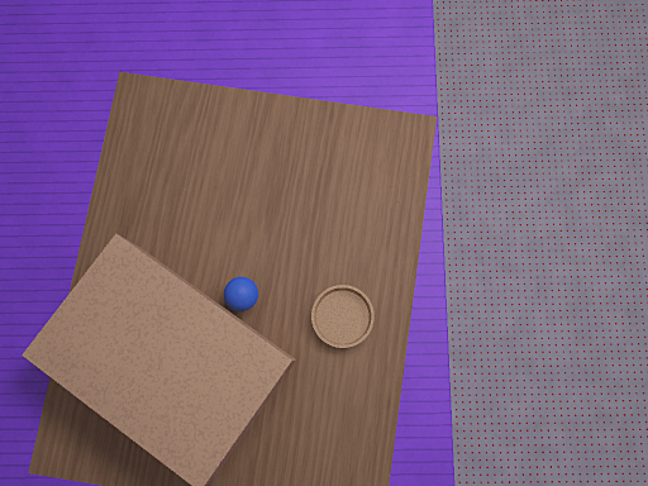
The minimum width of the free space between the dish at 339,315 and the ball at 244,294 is 6.9 cm.
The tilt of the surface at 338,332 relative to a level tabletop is 0 degrees.
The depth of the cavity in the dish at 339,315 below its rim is 1.3 cm.
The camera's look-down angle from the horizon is 80 degrees.
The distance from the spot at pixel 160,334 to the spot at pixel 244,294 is 11.2 cm.
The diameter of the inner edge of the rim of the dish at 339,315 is 7.1 cm.
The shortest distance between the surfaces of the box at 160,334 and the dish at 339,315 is 4.0 cm.
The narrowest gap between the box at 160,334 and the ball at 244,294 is 0.5 cm.
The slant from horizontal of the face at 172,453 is 0 degrees.
